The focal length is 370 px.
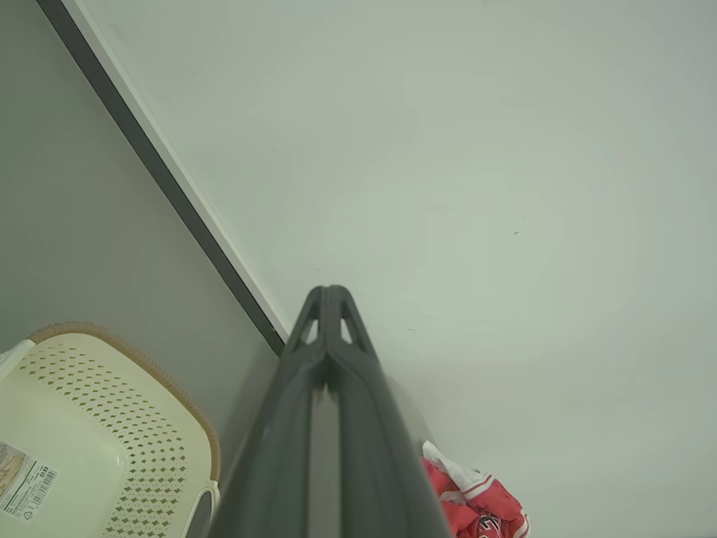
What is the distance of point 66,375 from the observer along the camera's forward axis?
37.2cm

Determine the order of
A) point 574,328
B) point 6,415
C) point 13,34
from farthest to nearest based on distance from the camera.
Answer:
point 574,328
point 13,34
point 6,415

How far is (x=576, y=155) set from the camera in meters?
0.59

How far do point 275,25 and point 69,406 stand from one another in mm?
574

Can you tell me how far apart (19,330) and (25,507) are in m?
0.21

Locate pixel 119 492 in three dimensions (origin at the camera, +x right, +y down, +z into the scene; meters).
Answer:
(-0.327, 0.308, 0.443)

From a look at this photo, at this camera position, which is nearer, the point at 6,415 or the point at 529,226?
the point at 6,415

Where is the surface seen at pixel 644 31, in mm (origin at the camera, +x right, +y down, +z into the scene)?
(375, -312, 493)

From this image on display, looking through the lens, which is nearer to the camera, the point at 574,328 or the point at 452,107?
the point at 452,107

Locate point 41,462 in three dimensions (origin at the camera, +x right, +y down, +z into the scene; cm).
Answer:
(-38.5, 23.7, 38.0)

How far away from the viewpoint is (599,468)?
106.8cm

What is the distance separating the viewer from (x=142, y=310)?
557 millimetres

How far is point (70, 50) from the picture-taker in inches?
19.63

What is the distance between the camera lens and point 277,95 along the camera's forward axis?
0.55 metres

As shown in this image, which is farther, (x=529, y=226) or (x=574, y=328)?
(x=574, y=328)

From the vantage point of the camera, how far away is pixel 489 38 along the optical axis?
50.5 cm

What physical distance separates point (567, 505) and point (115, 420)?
142.4 centimetres

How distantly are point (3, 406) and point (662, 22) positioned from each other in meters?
0.94

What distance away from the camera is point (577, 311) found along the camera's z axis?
75.7 cm

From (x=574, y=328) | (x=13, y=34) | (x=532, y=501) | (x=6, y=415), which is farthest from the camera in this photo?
(x=532, y=501)

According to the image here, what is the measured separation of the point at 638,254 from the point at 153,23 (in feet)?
2.89

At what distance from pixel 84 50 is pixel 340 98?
39.7 cm

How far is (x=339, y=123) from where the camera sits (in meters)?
0.57
